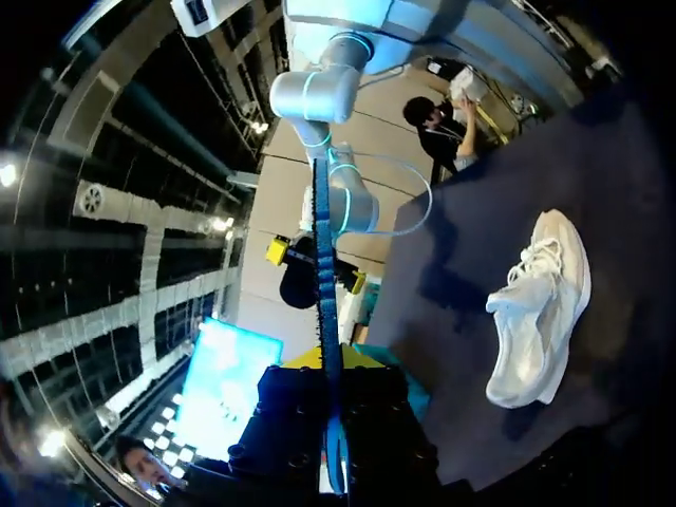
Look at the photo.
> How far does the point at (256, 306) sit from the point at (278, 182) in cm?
146
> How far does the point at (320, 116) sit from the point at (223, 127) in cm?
642
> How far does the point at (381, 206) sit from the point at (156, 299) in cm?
537
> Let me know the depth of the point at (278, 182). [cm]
217
